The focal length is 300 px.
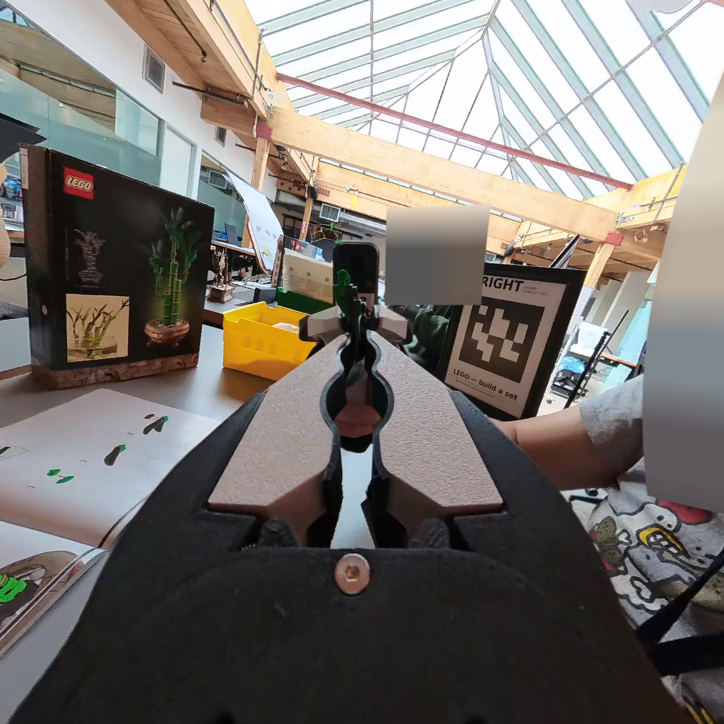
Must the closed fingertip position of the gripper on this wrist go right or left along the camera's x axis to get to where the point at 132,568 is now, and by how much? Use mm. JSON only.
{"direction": "left", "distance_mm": 41}

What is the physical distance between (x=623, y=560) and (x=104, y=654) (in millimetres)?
382

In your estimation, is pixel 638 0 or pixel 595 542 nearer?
pixel 595 542

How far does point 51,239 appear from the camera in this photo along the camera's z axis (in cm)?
32.3

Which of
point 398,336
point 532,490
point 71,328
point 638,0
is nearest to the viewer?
point 532,490

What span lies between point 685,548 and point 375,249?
35.8 cm

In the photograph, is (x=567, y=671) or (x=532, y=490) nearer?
(x=567, y=671)

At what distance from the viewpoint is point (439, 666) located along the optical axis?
41mm

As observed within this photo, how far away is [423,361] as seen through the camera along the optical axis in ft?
3.179

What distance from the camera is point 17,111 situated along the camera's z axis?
3.310 m

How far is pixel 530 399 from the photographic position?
58.6 centimetres

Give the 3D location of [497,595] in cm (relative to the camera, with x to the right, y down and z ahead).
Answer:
(2.1, 3.7, 4.7)

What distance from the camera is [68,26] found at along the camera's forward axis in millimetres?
3463

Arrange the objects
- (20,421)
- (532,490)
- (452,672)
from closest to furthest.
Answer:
(452,672), (532,490), (20,421)

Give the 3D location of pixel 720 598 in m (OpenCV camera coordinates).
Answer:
(0.252, 0.166, 0.213)

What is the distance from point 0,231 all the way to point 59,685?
0.502 meters

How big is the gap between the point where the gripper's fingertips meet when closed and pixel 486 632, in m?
0.123

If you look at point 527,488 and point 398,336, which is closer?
point 527,488

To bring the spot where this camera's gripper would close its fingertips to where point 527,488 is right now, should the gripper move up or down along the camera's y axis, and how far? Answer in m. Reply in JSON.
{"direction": "down", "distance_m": 0.042}

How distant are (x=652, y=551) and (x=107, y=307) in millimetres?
627

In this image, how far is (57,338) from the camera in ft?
1.167

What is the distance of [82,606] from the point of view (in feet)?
0.612

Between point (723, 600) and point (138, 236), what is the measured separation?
2.150 ft

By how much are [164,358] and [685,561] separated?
2.077ft

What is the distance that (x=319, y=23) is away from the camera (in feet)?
16.300

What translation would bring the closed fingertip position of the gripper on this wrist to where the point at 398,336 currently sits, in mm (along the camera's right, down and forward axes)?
(23, -1, 36)

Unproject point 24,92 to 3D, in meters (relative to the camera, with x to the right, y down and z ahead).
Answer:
(-3.696, -2.945, 3.325)
